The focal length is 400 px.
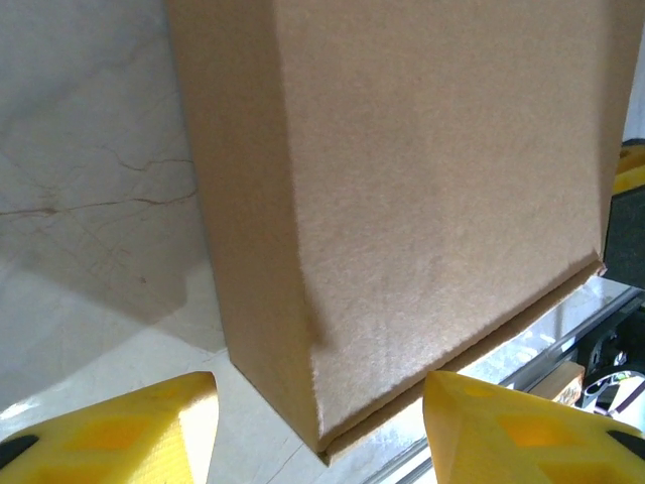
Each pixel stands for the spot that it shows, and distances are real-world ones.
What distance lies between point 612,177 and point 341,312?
0.435 ft

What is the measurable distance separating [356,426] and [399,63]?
0.271 ft

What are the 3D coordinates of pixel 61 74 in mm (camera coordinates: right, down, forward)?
(-56, -37, 85)

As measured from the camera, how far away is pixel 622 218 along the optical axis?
0.163 m

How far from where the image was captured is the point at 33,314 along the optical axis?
92 mm

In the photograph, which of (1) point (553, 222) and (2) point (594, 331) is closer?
(1) point (553, 222)

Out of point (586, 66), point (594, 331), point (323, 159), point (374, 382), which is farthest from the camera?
point (594, 331)

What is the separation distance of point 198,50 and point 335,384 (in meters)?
0.079

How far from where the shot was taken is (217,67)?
0.079 m

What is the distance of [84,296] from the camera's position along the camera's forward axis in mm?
98

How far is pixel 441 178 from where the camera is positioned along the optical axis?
9.2 centimetres

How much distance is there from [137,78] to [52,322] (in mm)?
62

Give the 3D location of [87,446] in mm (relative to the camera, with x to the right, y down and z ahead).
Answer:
(-37, 33, 63)

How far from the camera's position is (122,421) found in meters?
0.069

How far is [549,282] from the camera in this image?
140mm

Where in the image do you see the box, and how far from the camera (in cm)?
[423,202], 9.1 cm

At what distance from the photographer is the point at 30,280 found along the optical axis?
9.0 centimetres

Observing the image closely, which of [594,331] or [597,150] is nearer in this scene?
[597,150]
